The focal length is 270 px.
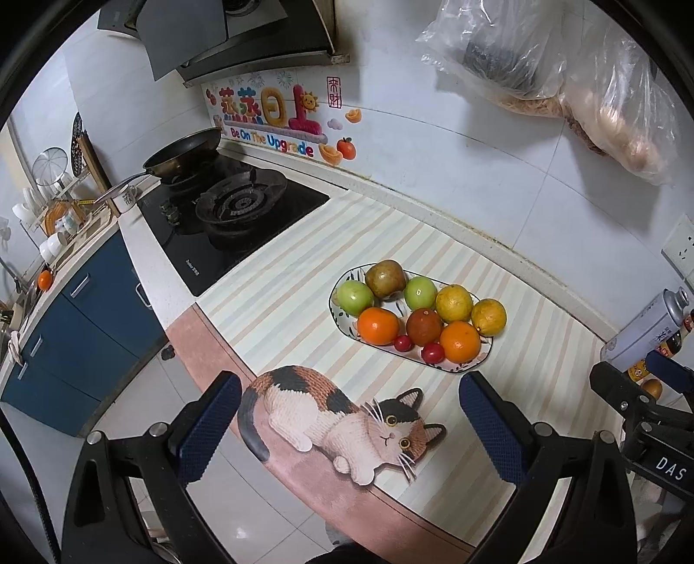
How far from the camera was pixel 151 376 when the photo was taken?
3.769 feet

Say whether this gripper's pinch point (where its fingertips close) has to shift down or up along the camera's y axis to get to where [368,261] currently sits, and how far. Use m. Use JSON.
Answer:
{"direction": "up", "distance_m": 0.099}

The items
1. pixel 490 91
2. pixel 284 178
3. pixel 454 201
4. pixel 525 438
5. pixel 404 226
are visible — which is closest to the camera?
pixel 525 438

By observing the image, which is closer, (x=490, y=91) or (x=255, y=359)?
(x=490, y=91)

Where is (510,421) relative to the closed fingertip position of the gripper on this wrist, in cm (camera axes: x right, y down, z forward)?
(5.6, 0.9, -5.9)

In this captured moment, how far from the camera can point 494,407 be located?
8.0 cm

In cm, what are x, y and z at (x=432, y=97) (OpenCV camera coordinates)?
(14.9, -35.3, 36.4)

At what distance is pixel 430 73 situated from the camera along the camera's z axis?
12.85 inches

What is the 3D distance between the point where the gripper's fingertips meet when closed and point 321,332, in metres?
0.308

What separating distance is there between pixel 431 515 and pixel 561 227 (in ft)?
1.677

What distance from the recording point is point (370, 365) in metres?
0.398

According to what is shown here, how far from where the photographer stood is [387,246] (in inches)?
21.39

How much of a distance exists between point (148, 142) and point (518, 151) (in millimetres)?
1255

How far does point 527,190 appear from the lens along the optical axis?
366mm

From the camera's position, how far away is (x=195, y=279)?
1.667 feet

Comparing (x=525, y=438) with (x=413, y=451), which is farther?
(x=413, y=451)

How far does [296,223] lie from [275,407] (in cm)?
40.9

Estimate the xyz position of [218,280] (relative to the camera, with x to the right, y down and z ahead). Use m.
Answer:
(-0.272, -0.029, 0.508)

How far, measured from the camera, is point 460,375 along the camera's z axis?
1.244 ft

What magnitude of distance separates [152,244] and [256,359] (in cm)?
51.0

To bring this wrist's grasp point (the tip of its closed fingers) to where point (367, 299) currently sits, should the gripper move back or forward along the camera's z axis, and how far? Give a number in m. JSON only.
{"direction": "forward", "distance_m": 0.274}

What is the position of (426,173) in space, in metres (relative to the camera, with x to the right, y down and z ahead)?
(0.162, -0.253, 0.501)

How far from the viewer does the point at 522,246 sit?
44.9 centimetres

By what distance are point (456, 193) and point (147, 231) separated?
2.836 feet

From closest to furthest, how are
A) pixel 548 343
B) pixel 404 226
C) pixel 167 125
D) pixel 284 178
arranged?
1. pixel 548 343
2. pixel 404 226
3. pixel 284 178
4. pixel 167 125

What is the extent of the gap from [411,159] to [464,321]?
0.349 m

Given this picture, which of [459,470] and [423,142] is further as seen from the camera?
[423,142]
